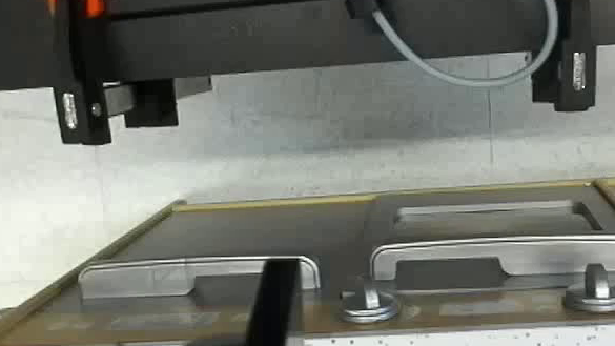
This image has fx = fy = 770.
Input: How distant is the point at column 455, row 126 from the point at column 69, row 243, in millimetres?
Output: 641 millimetres
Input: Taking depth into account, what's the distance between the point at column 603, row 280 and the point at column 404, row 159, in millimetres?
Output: 563 millimetres
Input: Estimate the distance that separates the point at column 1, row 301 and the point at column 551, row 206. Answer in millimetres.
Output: 916 millimetres
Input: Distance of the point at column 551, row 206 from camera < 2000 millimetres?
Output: Yes
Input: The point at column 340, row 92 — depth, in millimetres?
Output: 1154 millimetres
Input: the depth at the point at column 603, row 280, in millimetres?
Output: 605 millimetres
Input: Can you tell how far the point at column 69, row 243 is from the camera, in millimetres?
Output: 1274 millimetres
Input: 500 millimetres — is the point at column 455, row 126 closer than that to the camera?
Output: No
